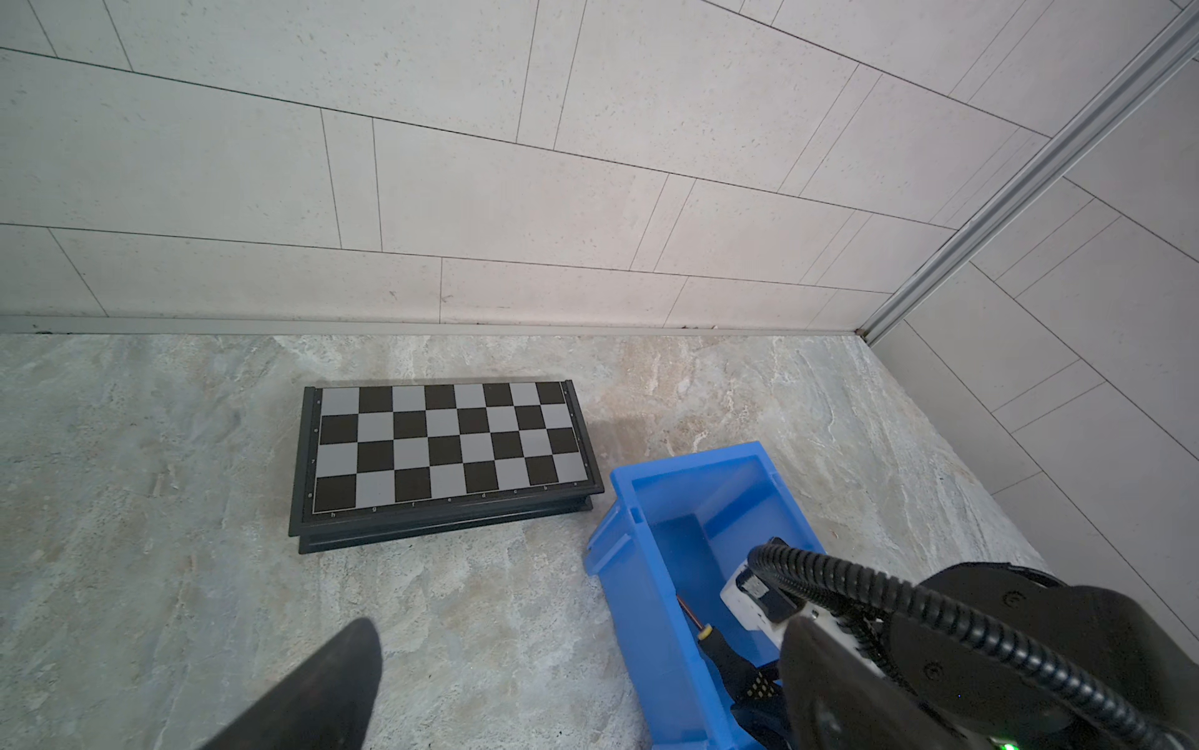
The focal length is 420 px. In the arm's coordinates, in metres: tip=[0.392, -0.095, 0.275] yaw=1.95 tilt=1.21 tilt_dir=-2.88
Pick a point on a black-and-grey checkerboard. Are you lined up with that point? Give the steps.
Black-and-grey checkerboard: at (409, 444)
Going straight down, the gripper lands at: (476, 731)
Gap right in the picture ≈ -0.089 m
Gap up in the picture ≈ 0.176 m
Picture right, in the arm's axes = (cos(yaw), sin(yaw)) = (cos(1.95), sin(1.95)) = (-0.370, 0.929)
Picture up, in the arm's axes = (-sin(yaw), cos(yaw)) = (-0.929, -0.370)
Move = gap right · picture right + gap up · picture up = -0.089 · (-0.370, 0.929) + 0.176 · (-0.929, -0.370) = (-0.131, -0.148) m
New position = tip + move = (0.392, -0.095) + (-0.131, -0.148) = (0.261, -0.243) m
Length of the move = √((-0.131)² + (-0.148)²) = 0.198 m
Lined up (within 0.02 m)? 0.198 ≥ 0.02, so no
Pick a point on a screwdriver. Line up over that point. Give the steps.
Screwdriver: at (747, 685)
Going straight down, the gripper lands at: (476, 731)
Gap right in the picture ≈ 0.162 m
Gap up in the picture ≈ 0.018 m
Picture right, in the arm's axes = (cos(yaw), sin(yaw)) = (cos(1.95), sin(1.95)) = (-0.370, 0.929)
Picture up, in the arm's axes = (-sin(yaw), cos(yaw)) = (-0.929, -0.370)
Move = gap right · picture right + gap up · picture up = 0.162 · (-0.370, 0.929) + 0.018 · (-0.929, -0.370) = (-0.077, 0.144) m
New position = tip + move = (0.392, -0.095) + (-0.077, 0.144) = (0.315, 0.049) m
Length of the move = √((-0.077)² + 0.144²) = 0.163 m
Lined up already (within 0.02 m)? 0.163 ≥ 0.02, so no
